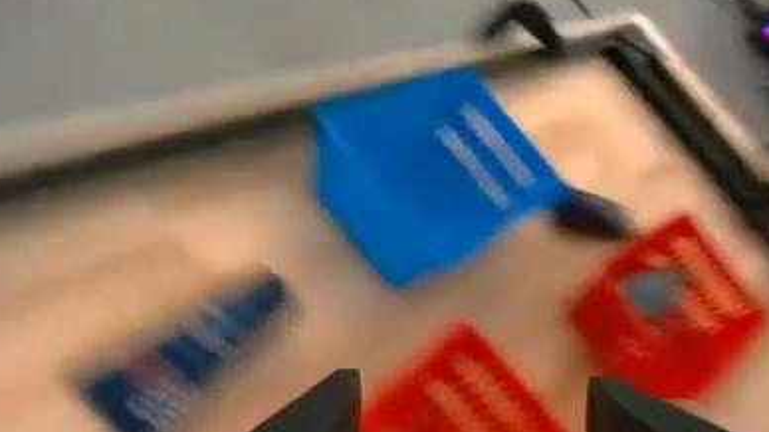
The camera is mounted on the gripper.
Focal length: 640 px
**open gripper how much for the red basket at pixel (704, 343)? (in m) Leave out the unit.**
0.107

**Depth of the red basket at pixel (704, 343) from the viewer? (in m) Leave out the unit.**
0.487

